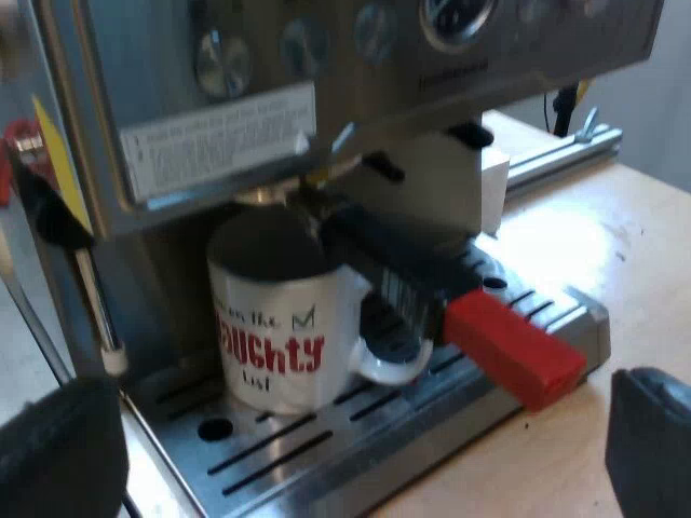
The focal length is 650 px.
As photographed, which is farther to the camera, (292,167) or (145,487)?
(145,487)

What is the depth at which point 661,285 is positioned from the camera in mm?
548

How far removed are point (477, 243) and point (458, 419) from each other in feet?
0.555

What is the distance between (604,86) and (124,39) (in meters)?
1.376

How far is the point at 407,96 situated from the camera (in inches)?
10.07

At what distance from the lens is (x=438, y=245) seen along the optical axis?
1.634 feet

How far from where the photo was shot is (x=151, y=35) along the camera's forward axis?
18.4cm

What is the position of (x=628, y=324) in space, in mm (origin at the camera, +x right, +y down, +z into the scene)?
(212, 38, 510)

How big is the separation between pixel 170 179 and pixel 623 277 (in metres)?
0.453

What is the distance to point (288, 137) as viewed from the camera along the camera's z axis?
0.228m

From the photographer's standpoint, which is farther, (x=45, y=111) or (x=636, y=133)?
(x=636, y=133)

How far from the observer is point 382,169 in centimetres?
33.4

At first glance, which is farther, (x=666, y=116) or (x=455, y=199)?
(x=666, y=116)

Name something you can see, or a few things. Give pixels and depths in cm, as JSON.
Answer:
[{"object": "steam wand", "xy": [92, 291], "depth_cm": 32.2}, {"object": "white mug", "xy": [283, 329], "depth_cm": 32.0}, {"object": "espresso machine", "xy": [324, 76], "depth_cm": 22.7}]

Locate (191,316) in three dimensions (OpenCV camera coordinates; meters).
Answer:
(-0.093, 0.024, 0.374)

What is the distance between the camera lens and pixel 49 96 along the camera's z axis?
0.608 feet

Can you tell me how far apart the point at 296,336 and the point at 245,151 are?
4.99 inches

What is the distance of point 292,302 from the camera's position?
0.310 meters
